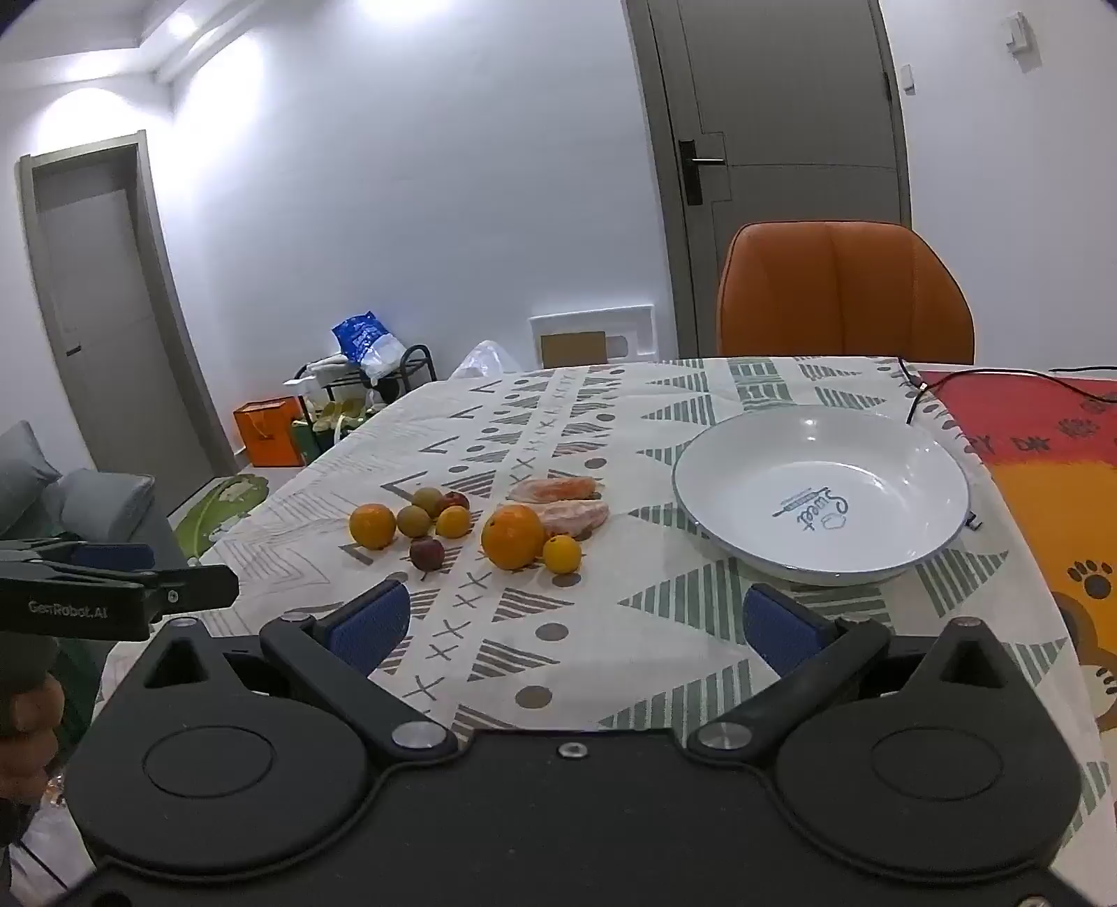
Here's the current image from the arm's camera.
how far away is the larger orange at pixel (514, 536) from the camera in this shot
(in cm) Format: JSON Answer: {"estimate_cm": 32.8}
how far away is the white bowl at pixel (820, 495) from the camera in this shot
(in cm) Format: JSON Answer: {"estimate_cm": 34.3}
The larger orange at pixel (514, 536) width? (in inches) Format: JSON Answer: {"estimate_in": 1.5}
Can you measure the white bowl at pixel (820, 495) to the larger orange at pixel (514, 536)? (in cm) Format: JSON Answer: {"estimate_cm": 21.6}
